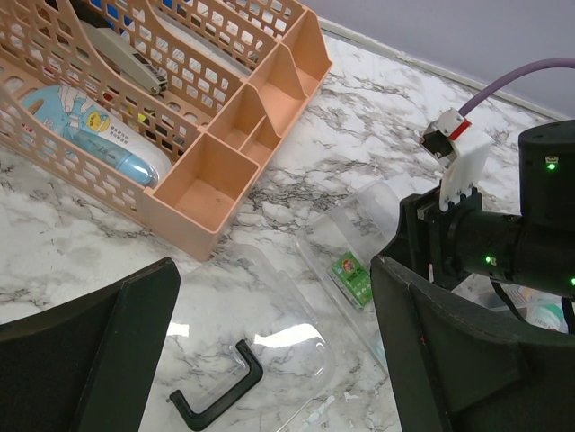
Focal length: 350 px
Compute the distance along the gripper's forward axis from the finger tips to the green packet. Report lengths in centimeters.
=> 12.6 centimetres
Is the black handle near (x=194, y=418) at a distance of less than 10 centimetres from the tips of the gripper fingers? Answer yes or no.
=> No
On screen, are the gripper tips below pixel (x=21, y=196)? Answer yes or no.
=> Yes
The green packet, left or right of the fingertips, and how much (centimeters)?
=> 7.3 centimetres right
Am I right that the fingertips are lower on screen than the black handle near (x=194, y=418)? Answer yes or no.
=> No
